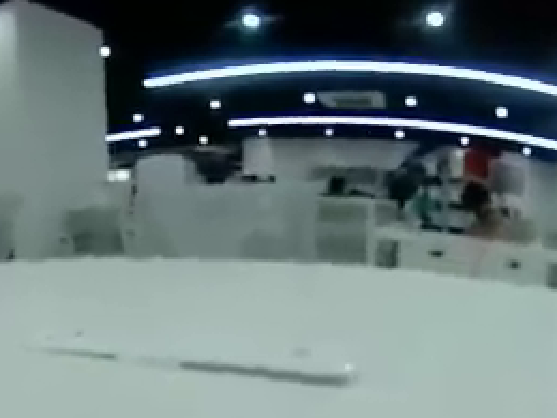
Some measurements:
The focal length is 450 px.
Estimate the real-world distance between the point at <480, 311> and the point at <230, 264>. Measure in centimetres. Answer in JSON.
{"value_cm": 50.8}

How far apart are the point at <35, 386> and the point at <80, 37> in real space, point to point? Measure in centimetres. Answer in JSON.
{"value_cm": 371.8}

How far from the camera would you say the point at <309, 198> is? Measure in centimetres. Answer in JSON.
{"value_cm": 100.0}

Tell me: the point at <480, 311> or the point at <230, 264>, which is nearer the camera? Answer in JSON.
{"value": "point at <480, 311>"}

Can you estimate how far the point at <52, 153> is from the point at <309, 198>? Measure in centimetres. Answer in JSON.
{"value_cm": 255.5}

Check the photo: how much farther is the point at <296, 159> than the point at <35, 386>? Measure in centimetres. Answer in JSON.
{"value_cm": 591.8}

